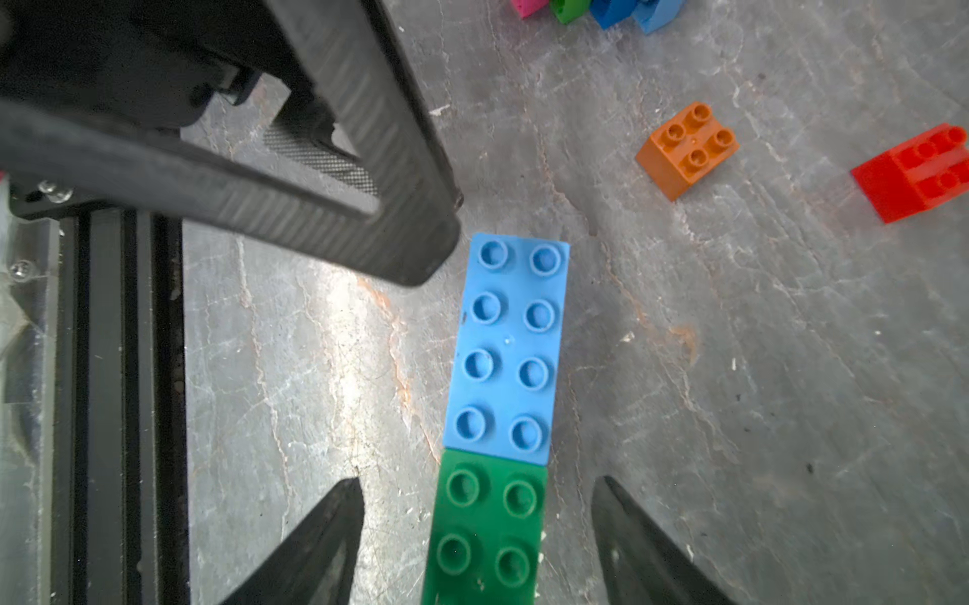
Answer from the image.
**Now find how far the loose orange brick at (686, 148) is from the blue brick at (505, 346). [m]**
Around 0.146 metres.

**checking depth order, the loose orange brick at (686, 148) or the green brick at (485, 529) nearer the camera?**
The green brick.

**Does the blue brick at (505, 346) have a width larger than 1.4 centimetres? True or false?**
True.

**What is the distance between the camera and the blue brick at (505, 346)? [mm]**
103 millimetres, roughly.

